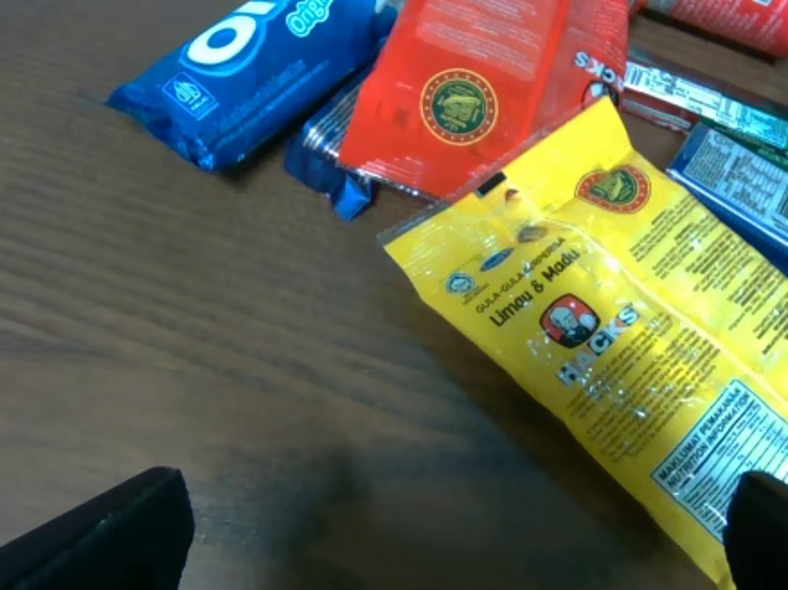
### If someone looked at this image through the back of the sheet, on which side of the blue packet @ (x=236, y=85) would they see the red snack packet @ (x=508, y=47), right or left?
left

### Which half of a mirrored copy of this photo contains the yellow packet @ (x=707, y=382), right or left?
left

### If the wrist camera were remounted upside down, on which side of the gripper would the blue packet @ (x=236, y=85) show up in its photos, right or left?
right

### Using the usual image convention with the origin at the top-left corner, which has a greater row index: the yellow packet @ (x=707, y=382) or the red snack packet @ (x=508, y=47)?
the yellow packet

